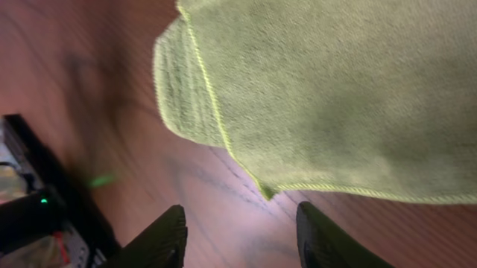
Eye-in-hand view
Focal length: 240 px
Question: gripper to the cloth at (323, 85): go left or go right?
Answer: right

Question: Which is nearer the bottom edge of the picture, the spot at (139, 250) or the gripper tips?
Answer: the spot at (139, 250)

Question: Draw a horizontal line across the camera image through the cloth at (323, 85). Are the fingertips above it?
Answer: no

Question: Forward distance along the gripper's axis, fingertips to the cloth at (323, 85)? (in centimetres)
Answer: 5.9

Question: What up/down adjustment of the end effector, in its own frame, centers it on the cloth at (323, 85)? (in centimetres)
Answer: up: 4.0

